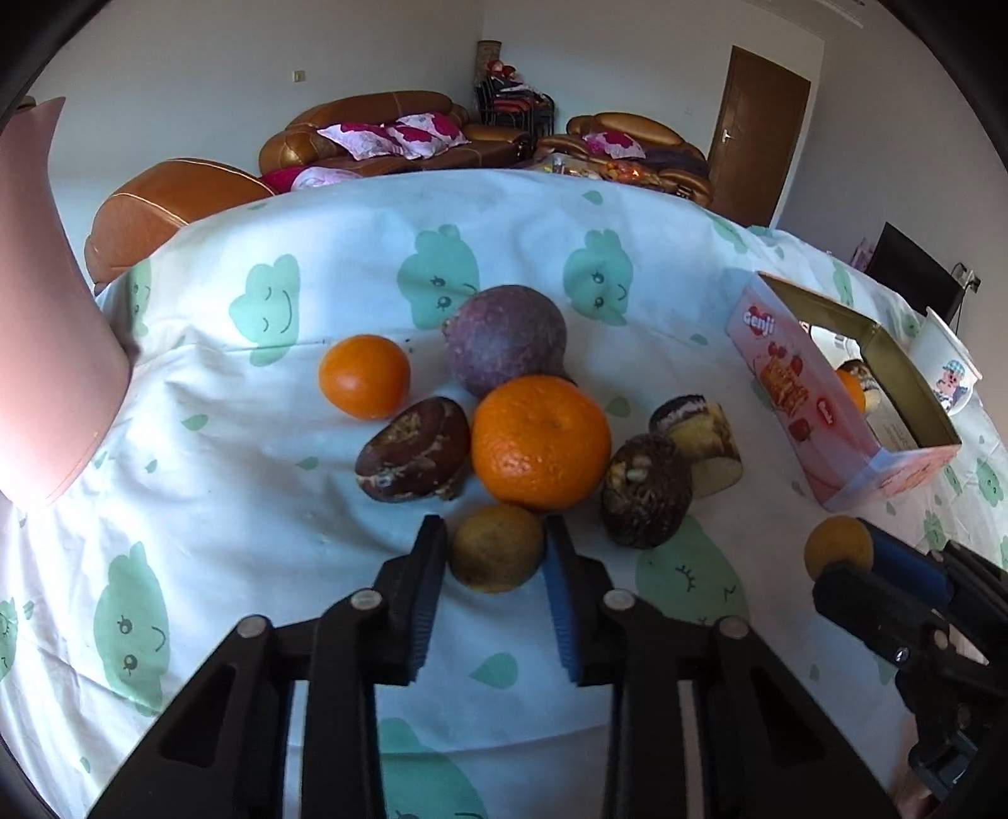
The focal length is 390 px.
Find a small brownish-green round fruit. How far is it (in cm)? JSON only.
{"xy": [498, 544], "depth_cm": 10.5}
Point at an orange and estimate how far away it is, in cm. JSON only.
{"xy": [540, 436], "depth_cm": 11.3}
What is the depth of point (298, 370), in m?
0.171
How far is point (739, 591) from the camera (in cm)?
11.3
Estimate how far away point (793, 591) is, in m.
0.112
